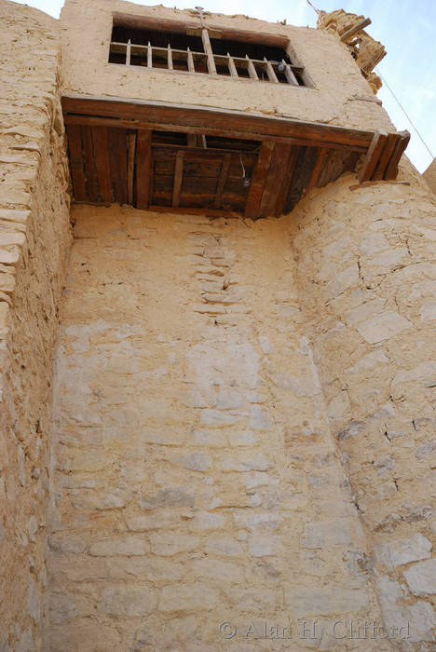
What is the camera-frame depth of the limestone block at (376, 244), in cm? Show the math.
Opposite edges: (359, 245), (389, 245)
True size across the line of sight ≈ 29.2 cm
Size in the image = 389 - 359 = 30 px
Focal length ≈ 490 px
Distance from the camera = focal length × true size / size in the image = 490 × 29.2 / 30 = 476.9 cm
